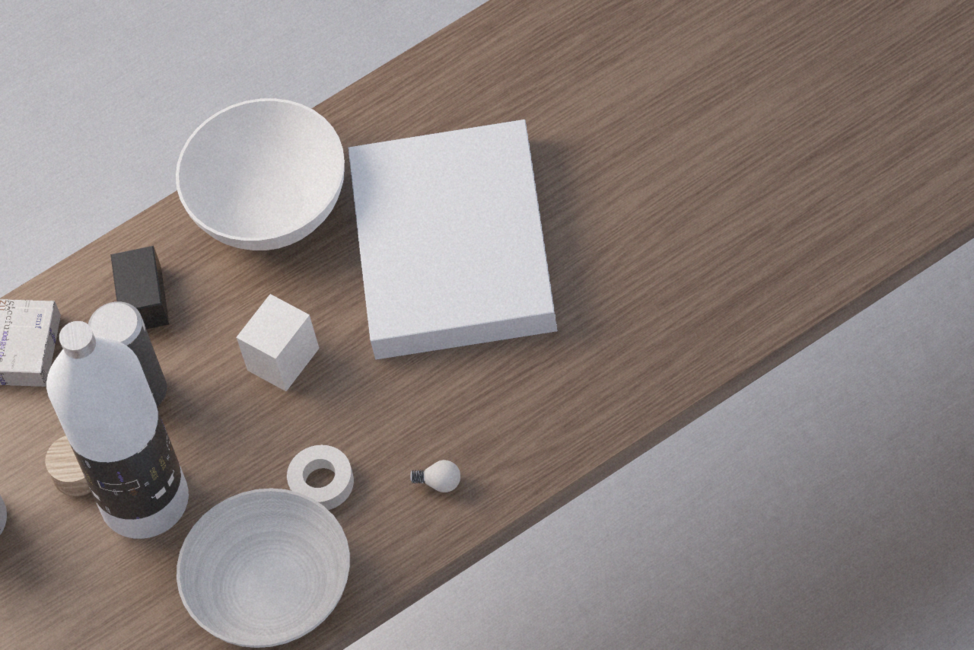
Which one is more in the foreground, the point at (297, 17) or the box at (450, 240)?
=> the box at (450, 240)
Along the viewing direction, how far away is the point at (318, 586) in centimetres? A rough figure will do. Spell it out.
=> three hundred nine centimetres
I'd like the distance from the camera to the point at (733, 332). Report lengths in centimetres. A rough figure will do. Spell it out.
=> three hundred nineteen centimetres
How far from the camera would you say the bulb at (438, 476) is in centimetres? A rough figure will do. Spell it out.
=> three hundred eleven centimetres
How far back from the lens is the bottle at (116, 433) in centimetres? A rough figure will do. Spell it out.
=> two hundred ninety-seven centimetres
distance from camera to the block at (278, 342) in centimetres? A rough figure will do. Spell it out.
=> three hundred seventeen centimetres
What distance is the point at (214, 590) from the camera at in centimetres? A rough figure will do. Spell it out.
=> three hundred ten centimetres
